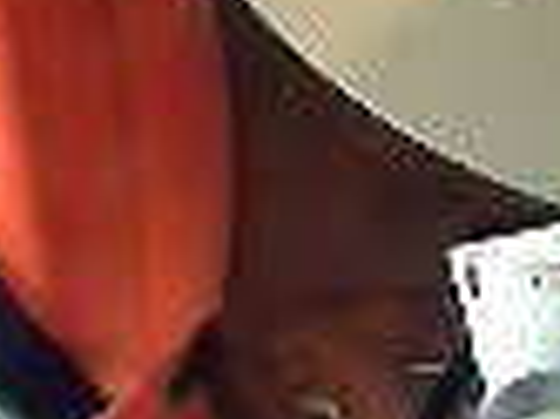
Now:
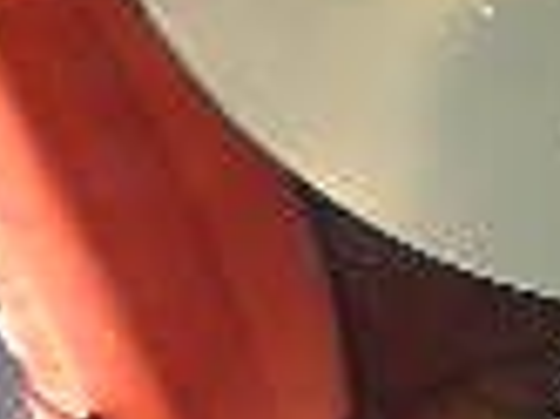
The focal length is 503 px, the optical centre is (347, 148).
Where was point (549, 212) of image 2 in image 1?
[456, 71]
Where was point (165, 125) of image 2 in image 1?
out of view
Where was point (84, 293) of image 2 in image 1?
out of view
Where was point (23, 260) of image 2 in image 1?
out of view
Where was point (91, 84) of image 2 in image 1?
out of view
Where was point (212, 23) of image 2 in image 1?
out of view
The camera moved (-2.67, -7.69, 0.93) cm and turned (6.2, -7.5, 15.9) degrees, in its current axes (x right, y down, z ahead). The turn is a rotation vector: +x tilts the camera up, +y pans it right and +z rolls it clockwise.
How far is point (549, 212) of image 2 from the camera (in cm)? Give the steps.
In image 1: (456, 71)
Lens distortion: too large to triangulate
Estimated depth ≈ 29.4 cm
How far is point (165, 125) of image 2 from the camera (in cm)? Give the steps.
In image 1: out of view, so can't triangulate
Estimated depth ≈ 83.2 cm
